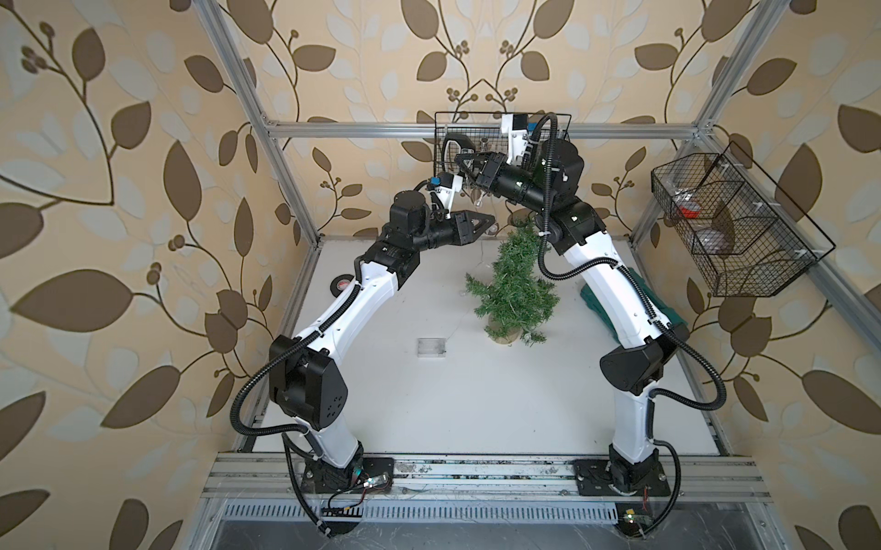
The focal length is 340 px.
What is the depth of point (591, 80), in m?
0.861
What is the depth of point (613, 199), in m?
1.144
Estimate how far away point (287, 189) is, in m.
1.089
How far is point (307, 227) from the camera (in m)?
1.205
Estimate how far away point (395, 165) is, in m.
1.038
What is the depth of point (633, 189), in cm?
109.9
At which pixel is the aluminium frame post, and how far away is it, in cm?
(260, 126), 92.1 cm
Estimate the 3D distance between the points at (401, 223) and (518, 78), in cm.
53.8
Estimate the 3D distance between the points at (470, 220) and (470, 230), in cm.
2.0
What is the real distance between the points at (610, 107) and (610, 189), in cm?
28.5
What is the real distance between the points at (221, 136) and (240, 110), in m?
0.133
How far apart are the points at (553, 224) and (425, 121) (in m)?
0.570
